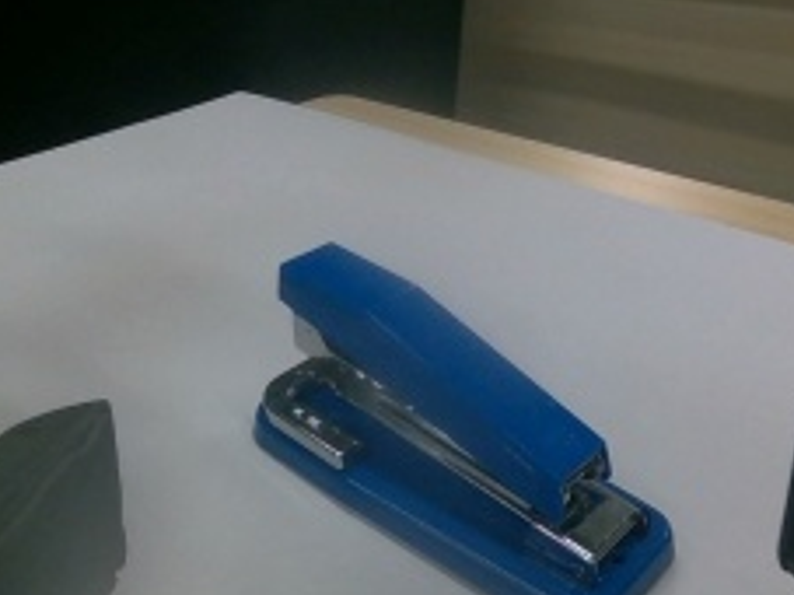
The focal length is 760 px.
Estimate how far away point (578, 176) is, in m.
0.488
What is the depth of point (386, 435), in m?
0.227
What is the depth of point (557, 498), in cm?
18.9
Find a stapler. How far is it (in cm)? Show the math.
Location: (410, 421)
Edge pixels: (299, 339), (649, 584)
Apparent size = √((649 - 299)² + (584 - 339)²) = 427 px
Real size ≈ 12.8 cm
Distance from the camera = focal length · real size / apparent size = 760 · 12.8 / 427 = 22.8 cm
